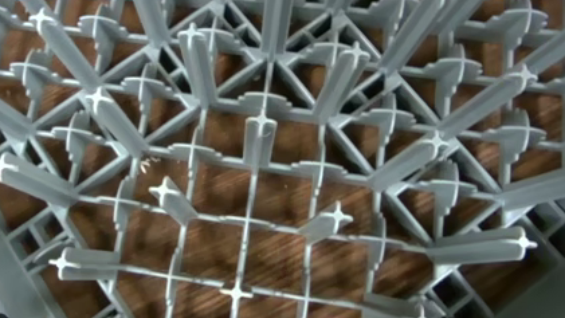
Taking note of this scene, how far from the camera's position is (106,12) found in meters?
0.275

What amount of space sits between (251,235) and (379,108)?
0.375ft

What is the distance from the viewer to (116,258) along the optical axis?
242mm

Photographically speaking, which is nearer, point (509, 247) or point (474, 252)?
point (509, 247)

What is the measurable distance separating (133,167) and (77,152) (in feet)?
0.118

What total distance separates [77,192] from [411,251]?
207 mm

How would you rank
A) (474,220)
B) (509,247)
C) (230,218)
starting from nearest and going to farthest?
(509,247), (230,218), (474,220)

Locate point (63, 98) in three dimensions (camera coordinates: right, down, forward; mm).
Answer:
(-148, -41, 279)

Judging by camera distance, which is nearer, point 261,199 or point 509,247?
point 509,247

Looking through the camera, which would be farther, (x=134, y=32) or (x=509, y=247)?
(x=134, y=32)

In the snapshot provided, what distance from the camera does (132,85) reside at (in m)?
0.261

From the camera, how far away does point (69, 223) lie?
252mm

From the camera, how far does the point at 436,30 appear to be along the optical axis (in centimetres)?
30.4

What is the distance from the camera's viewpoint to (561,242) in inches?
10.90

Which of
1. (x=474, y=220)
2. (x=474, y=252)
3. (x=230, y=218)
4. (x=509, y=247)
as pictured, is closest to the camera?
(x=509, y=247)

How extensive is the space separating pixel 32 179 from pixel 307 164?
14.7cm

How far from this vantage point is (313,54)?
11.16 inches

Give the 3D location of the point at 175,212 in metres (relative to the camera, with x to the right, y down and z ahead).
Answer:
(-0.054, 0.027, 0.213)

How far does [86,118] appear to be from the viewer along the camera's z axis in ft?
0.863

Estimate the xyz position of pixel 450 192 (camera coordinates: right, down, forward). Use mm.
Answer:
(94, 19, 261)

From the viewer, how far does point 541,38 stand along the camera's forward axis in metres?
0.302

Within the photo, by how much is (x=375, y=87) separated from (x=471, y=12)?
73mm

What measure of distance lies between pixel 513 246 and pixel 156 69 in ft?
0.711
